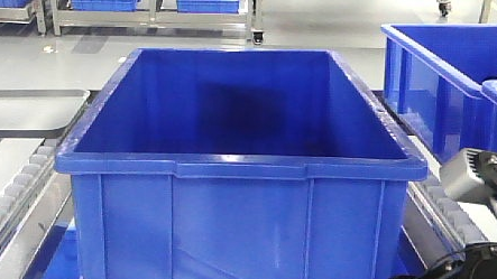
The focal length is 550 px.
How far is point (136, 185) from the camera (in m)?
0.537
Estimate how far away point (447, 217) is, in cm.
78.0
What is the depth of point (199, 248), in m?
0.557
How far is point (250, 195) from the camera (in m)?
0.541
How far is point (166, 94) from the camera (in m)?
0.977
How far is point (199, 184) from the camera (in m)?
0.539
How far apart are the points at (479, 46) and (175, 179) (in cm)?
91.9
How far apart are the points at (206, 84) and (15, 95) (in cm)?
51.3
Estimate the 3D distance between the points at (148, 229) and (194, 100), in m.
0.445
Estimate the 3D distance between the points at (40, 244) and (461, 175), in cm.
51.0
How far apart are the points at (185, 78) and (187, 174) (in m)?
0.472
